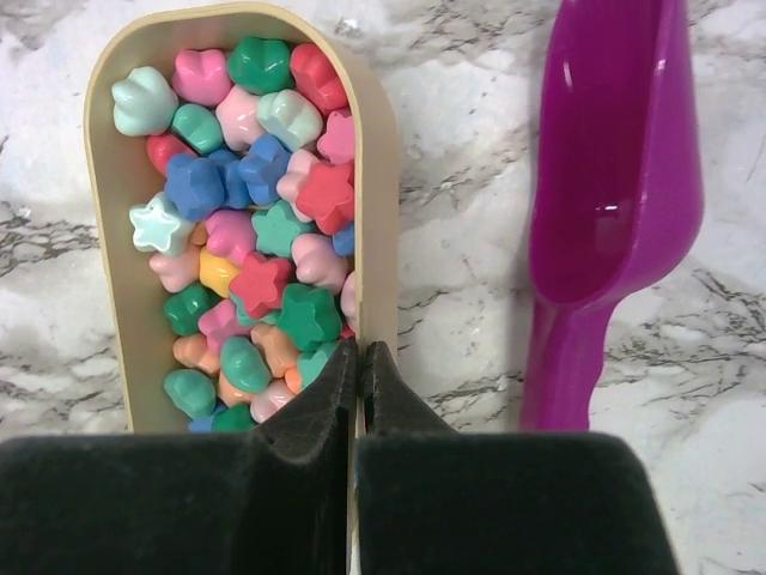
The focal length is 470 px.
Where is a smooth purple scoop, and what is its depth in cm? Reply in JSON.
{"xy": [618, 180], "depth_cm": 16.5}
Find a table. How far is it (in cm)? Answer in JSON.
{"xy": [467, 180], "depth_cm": 19.2}
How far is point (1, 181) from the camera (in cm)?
20.1
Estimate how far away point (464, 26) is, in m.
0.177
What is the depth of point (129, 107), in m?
0.153
